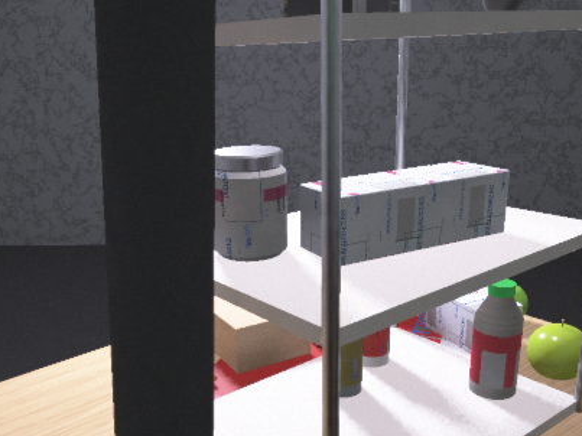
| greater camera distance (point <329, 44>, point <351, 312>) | point <351, 312> |
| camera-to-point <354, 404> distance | 29.7 in |
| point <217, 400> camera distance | 30.2 in |
